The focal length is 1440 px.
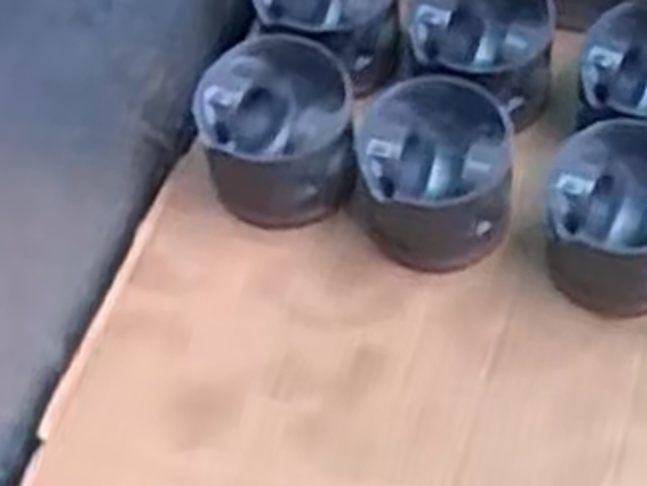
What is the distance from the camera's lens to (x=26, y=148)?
2.509 feet

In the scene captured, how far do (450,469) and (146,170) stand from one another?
26.4 cm

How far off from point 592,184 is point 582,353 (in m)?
0.10

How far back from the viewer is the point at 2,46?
28.03 inches

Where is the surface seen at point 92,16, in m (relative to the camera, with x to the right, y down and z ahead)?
(-0.119, -0.119, 0.790)

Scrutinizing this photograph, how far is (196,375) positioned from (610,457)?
9.45 inches

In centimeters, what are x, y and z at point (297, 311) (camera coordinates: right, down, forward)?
(-1.4, 4.0, 87.1)

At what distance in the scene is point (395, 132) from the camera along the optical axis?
2.779 ft

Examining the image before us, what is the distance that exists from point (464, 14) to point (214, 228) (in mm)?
201

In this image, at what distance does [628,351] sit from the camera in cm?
81.3

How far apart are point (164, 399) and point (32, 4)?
0.778 ft

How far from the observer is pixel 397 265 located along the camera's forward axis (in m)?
0.88

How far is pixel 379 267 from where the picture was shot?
2.877ft

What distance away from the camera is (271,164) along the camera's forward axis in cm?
85.6

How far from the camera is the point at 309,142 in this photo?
83.0 cm

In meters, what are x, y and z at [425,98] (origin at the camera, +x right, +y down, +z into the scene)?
(0.059, -0.084, 0.838)

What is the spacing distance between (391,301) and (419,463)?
0.11 metres

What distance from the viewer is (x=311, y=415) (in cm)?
83.1
